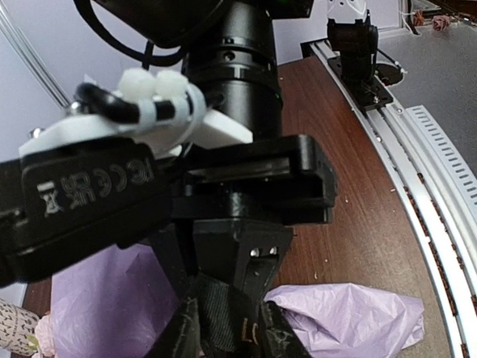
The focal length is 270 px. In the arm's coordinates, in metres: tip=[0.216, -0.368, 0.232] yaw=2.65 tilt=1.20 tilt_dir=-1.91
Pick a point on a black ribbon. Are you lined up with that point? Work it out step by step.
Black ribbon: pixel (220, 313)
Spot straight below the gripper: (229, 314)
Gap right in the image: about -0.003 m
Gap up in the image: about -0.001 m
Image right, in the arm's axes = (cos(yaw), sin(yaw)) = (cos(2.65), sin(2.65)) = (-0.882, 0.472)
Image up, in the arm's axes = (-sin(yaw), cos(yaw)) = (-0.472, -0.882)
Move = gap right * image right + gap up * image up = -0.003 * (-0.882, 0.472) + (-0.001) * (-0.472, -0.882) = (0.003, -0.001) m
Goal = tip + move = (0.216, -0.368) + (0.003, -0.001) = (0.219, -0.369) m
Distance to move = sqrt(0.003^2 + (-0.001)^2) = 0.003 m
Lined up (within 0.02 m)? 0.003 < 0.02, so yes
